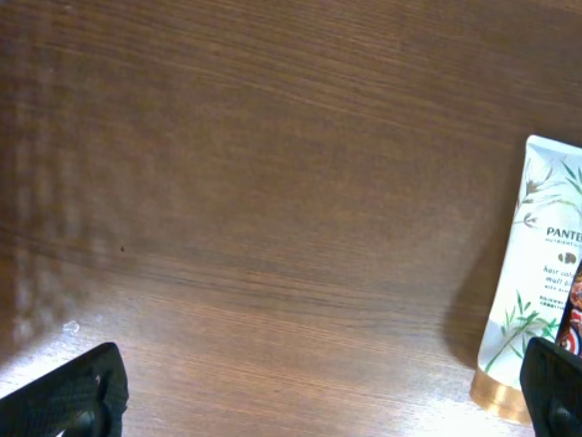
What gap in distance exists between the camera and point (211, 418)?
0.368 meters

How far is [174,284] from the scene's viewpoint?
344 millimetres

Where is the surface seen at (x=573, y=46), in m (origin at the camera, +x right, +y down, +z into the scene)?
(0.210, -0.128, 0.280)

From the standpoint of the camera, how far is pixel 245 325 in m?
0.346

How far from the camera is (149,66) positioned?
0.310 metres

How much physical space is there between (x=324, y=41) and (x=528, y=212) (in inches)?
7.84

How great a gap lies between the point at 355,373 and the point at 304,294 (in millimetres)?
85

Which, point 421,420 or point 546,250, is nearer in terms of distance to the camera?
point 546,250

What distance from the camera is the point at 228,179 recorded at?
322 millimetres

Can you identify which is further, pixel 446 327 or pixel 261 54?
pixel 446 327

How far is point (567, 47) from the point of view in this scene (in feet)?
0.920

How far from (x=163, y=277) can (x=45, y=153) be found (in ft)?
0.434

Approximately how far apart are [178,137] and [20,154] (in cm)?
12.6

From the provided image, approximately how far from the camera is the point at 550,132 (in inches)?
11.56

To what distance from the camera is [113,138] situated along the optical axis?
32.4 centimetres

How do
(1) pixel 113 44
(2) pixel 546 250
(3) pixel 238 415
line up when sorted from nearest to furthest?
(2) pixel 546 250 < (1) pixel 113 44 < (3) pixel 238 415

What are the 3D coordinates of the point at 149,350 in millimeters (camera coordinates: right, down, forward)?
(-121, 114, 358)

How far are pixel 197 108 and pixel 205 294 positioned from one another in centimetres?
15.0

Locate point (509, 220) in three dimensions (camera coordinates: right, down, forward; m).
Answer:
(0.176, 0.001, 0.309)

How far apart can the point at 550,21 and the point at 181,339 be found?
15.13 inches

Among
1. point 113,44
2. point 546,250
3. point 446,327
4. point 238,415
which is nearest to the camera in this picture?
point 546,250

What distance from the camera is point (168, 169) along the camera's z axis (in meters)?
0.325
